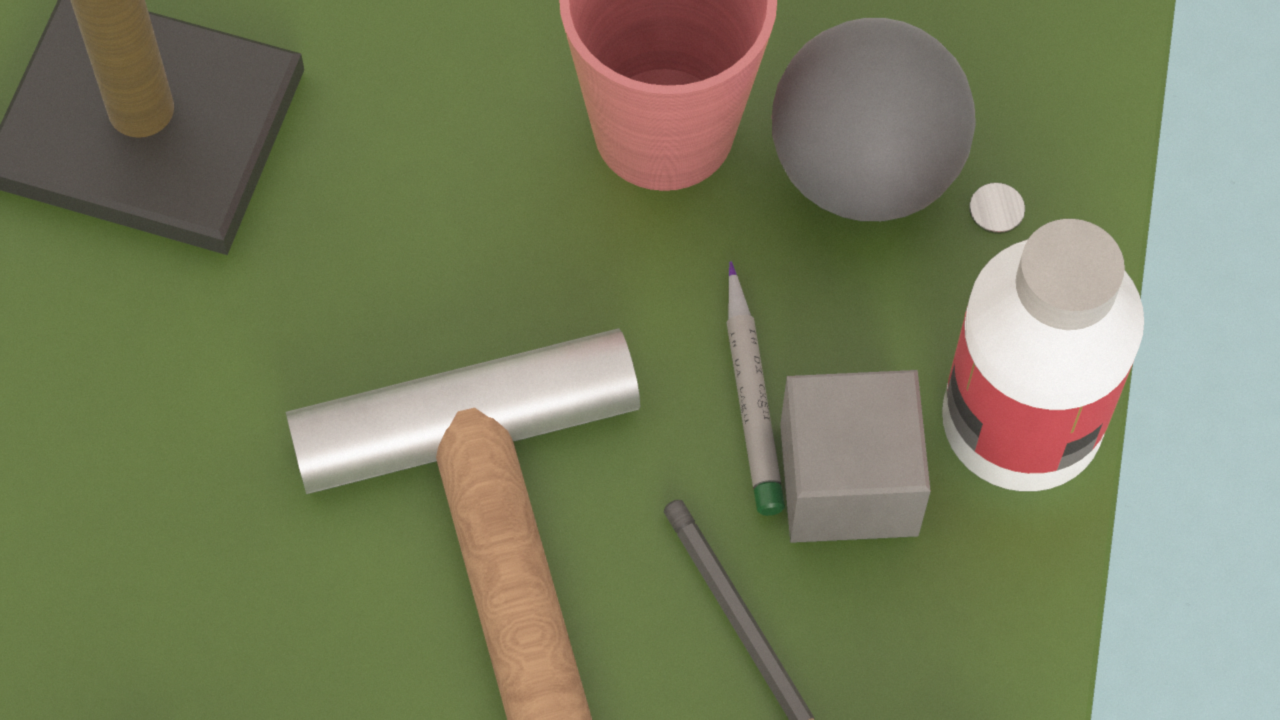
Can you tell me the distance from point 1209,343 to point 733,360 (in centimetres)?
83.7

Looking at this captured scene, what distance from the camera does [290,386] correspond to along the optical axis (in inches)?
36.69

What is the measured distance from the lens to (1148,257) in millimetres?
1732

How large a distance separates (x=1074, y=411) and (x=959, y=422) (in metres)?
0.053

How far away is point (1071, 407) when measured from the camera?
2.817 ft

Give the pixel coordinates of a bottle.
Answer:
[1042, 357]

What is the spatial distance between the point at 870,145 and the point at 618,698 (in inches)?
7.55

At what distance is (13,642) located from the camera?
895 mm

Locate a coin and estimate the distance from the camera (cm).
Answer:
[997, 208], 95.9 cm

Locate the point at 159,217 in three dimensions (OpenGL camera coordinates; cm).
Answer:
(-15.9, 4.7, -94.1)

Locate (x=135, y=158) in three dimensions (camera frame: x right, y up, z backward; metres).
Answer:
(-0.168, 0.067, -0.950)

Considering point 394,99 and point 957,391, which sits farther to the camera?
point 394,99

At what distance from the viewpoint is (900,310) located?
3.101 feet

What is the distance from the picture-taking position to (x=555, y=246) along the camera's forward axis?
37.56 inches

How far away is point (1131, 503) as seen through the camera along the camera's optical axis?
5.461 ft

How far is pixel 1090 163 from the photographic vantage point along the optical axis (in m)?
0.969

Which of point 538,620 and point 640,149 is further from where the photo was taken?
point 640,149

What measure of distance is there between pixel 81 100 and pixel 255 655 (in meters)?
0.203
